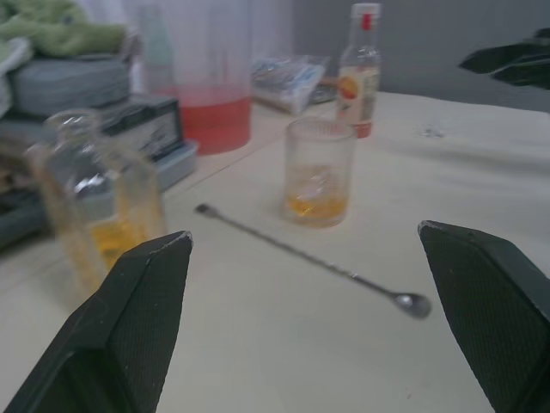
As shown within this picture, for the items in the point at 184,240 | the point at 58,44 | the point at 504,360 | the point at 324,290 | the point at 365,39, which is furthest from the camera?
the point at 365,39

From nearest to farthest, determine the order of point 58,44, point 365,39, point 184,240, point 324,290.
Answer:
point 184,240 < point 324,290 < point 58,44 < point 365,39

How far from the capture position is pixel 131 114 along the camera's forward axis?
36.9cm

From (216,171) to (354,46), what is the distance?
0.285 metres

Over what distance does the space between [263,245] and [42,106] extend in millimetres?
259

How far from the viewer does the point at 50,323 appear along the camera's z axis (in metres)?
0.241

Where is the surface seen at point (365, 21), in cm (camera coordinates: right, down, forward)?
(13.1, -26.8, 48.7)

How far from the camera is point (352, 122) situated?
54.6cm

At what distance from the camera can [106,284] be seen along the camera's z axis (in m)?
0.067

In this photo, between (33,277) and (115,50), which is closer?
(33,277)

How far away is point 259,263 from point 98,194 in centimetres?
14.9

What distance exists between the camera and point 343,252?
0.311 metres

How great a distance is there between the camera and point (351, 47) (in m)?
0.519

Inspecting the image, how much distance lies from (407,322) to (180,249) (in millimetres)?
202

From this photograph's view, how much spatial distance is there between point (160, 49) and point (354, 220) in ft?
1.063

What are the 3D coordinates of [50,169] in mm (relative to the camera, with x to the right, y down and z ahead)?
(-132, -22, 198)

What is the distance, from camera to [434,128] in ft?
1.942

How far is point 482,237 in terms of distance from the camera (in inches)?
3.06

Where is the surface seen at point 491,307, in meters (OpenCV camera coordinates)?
(0.044, 0.021, 0.069)

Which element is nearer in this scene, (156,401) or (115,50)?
(156,401)

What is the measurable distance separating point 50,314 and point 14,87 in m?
0.231

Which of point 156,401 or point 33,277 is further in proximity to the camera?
point 33,277

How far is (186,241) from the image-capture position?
0.315 ft
